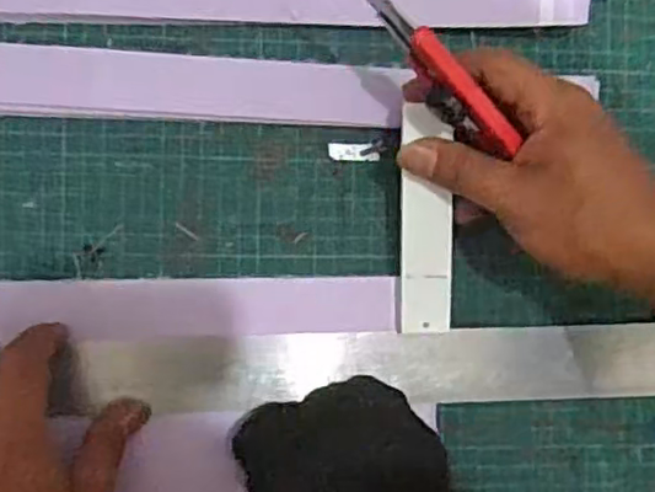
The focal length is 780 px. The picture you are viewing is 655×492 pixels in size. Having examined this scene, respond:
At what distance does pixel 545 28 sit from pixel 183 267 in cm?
22.6

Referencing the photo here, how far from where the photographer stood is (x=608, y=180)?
1.104 feet

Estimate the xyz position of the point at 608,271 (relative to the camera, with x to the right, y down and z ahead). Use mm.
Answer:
(120, 11, 339)

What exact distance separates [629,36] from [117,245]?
0.979ft

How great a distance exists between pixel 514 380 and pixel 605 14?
20.5 centimetres

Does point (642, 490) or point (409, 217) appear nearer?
point (409, 217)

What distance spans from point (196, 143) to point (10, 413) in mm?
161

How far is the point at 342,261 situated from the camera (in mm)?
411

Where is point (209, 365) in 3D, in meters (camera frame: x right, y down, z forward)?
(-0.061, 0.062, 0.402)

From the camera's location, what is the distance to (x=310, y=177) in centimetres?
40.9

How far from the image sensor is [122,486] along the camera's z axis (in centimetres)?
36.5

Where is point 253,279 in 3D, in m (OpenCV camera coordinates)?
(-0.039, 0.018, 0.405)

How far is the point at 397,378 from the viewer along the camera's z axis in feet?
1.334

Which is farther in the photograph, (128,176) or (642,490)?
(642,490)

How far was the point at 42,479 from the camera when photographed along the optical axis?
0.320 m

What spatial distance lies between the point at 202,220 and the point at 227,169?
3.0cm

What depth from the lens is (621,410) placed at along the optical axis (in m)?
0.431

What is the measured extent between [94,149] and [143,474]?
0.538 feet

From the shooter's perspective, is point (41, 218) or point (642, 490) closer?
point (41, 218)

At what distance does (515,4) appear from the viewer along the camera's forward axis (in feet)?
1.325

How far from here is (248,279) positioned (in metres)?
0.405
